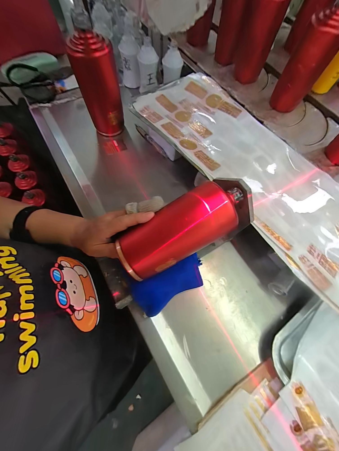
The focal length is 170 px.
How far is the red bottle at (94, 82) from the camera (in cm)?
37.8
